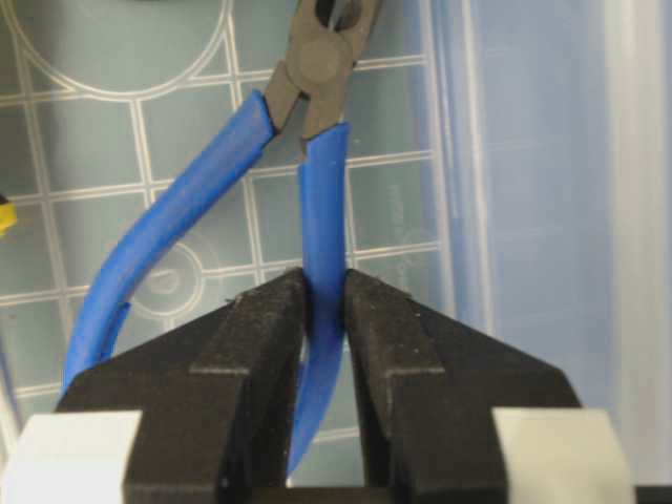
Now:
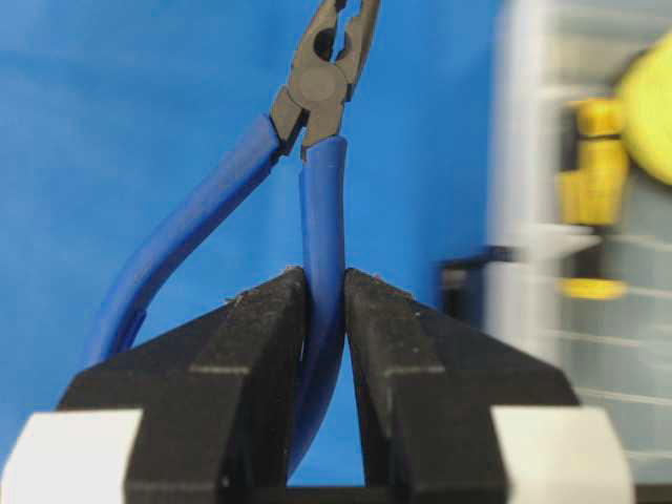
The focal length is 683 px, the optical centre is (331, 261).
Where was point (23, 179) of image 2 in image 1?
out of view
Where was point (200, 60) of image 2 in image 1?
out of view
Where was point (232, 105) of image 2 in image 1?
out of view
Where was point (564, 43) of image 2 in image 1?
out of view
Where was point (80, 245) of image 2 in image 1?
out of view
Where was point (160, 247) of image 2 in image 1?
moved
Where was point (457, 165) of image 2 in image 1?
out of view
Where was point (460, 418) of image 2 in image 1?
on the gripper
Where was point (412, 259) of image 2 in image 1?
out of view
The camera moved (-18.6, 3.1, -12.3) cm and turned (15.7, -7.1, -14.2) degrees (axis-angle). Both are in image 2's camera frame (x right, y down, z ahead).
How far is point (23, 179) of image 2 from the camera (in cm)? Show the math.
Same point in image 1: out of view, so can't triangulate
Depth ≈ 32.2 cm
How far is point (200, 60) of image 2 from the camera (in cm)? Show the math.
Same point in image 1: out of view, so can't triangulate
Depth ≈ 32.8 cm
